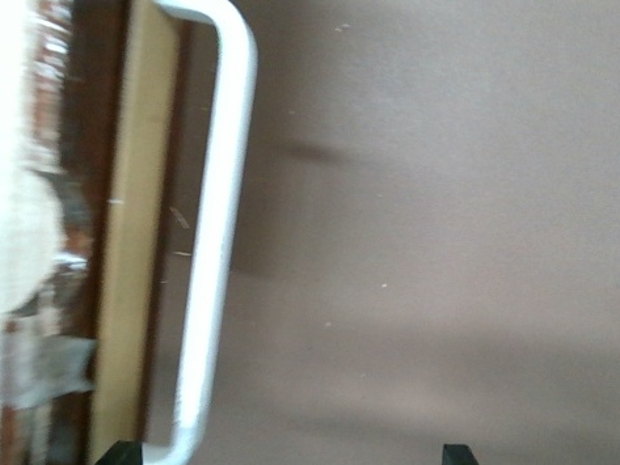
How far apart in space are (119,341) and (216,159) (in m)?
0.066

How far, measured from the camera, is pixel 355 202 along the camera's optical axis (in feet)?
0.997

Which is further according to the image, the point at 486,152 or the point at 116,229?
the point at 486,152

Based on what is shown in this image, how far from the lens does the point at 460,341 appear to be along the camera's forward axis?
0.971ft

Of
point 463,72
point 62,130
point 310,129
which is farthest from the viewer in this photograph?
point 310,129

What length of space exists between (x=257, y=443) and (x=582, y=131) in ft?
0.891

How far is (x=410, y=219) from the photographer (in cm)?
29.8

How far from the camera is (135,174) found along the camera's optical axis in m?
0.159

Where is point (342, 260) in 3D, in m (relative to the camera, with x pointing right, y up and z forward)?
(0.020, -0.017, 0.308)

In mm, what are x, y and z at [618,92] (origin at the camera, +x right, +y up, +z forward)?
(164, 75, 270)

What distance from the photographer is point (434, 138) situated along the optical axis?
29.2 cm

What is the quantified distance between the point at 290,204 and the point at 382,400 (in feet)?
0.437

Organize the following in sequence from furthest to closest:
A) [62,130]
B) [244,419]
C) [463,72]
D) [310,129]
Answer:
[244,419]
[310,129]
[463,72]
[62,130]

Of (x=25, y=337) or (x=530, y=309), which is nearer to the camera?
(x=25, y=337)

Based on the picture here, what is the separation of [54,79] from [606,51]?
267 mm

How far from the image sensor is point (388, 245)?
0.301 meters

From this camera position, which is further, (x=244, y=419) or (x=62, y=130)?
(x=244, y=419)

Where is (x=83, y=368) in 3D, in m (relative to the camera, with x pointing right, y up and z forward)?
(-0.069, -0.041, 0.153)

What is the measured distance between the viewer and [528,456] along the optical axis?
11.46 inches

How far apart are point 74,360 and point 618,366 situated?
11.00 inches

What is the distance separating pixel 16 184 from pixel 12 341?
0.143 ft

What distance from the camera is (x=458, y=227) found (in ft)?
0.958

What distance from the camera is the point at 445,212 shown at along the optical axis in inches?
11.54
